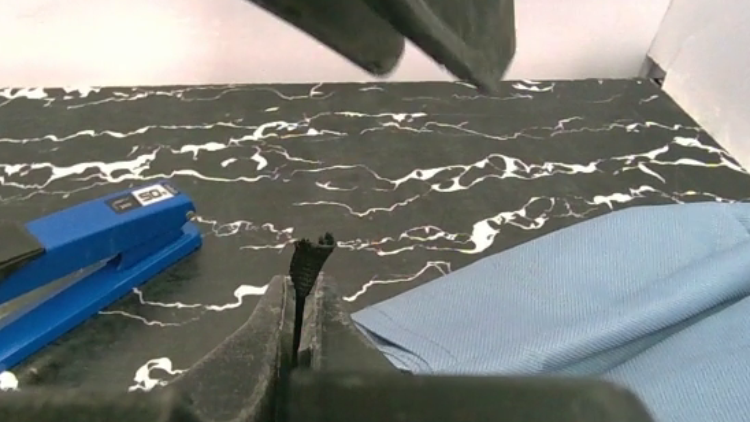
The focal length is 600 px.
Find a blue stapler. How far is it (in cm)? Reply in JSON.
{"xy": [49, 267], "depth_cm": 26.5}
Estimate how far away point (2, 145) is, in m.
0.382
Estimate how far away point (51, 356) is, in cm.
27.6
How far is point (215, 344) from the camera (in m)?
0.289
